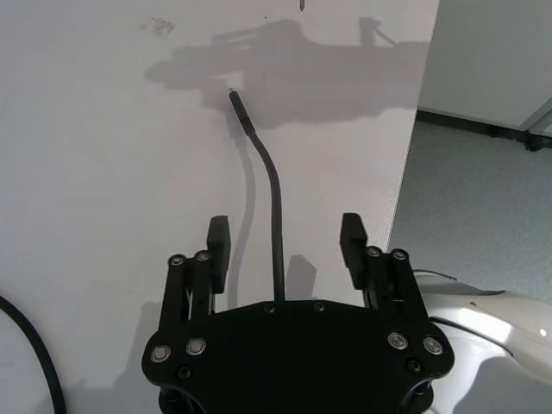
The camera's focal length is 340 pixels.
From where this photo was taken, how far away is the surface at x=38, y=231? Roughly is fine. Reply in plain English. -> Relative to the camera, the surface at x=38, y=231 sits at a depth of 210 mm.
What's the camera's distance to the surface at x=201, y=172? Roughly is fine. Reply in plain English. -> From where the picture was taken, the surface at x=201, y=172 is about 226 mm away.
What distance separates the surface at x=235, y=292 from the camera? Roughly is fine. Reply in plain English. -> From the lens, the surface at x=235, y=292 is about 198 mm away.
